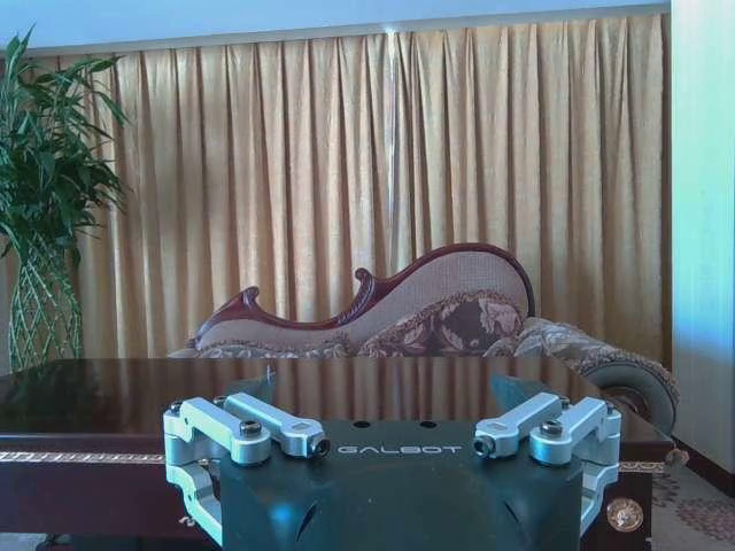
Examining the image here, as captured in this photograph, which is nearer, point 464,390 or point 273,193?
point 464,390

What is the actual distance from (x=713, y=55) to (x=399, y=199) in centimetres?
155.7

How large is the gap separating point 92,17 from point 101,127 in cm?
72.4

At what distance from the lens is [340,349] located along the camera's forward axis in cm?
200.0

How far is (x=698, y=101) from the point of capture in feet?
6.499

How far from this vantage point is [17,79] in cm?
217.7

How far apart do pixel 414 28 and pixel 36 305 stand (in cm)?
251.3

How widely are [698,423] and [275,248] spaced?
7.737 ft

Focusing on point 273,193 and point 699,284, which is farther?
point 273,193

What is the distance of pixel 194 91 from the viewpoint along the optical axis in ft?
9.072

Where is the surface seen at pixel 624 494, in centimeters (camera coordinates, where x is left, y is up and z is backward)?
(-32.5, -26.9, -55.5)

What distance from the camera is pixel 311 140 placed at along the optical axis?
8.929 ft

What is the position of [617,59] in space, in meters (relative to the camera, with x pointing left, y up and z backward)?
(-1.474, 1.272, -2.581)

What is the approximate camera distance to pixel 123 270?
283.9 centimetres

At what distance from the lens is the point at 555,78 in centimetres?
261.0

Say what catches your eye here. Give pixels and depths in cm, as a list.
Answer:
- sofa (403, 305): 212.9 cm

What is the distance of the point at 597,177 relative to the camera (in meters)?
2.592

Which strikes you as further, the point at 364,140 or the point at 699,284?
the point at 364,140
